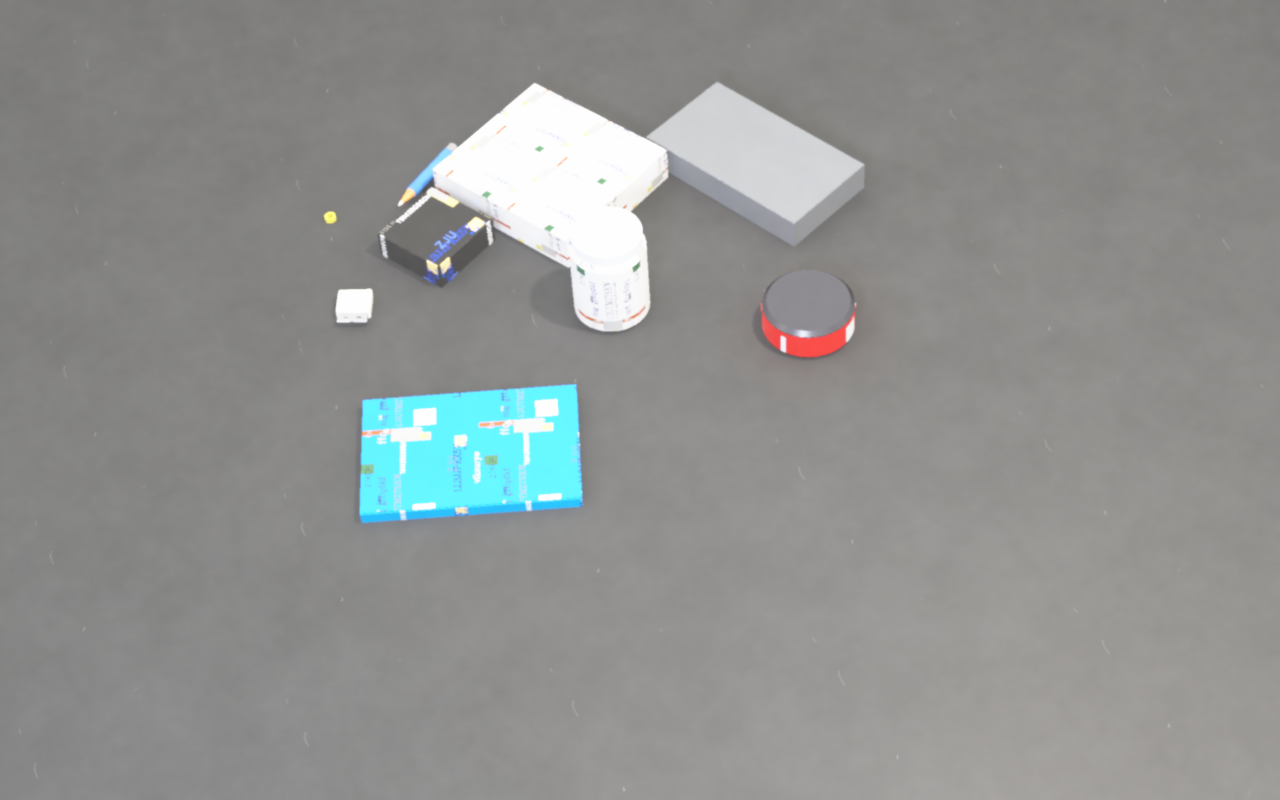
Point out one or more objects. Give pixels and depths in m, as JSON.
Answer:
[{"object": "can", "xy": [808, 313], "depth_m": 2.165}]

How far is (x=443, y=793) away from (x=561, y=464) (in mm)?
336

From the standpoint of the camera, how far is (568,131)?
2339 mm

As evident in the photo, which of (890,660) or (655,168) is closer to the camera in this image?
(890,660)

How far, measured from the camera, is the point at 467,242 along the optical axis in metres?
2.257

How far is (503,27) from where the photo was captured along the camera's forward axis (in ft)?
8.217

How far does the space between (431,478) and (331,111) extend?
51.5 cm

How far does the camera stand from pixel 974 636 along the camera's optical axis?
6.446 ft

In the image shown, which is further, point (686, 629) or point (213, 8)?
point (213, 8)

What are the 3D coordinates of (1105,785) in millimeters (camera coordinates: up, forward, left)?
(-301, 1866, -363)

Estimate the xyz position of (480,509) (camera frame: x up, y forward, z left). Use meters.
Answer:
(-0.095, 2.070, 0.138)

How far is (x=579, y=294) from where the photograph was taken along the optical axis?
2185 millimetres

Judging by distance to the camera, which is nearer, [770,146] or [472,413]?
[472,413]

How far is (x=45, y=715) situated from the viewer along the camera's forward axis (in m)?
1.958

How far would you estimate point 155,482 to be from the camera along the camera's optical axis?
2.116m

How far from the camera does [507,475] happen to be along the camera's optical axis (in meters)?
2.087

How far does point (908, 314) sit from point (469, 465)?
1.424ft

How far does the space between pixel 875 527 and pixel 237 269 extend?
0.676 m
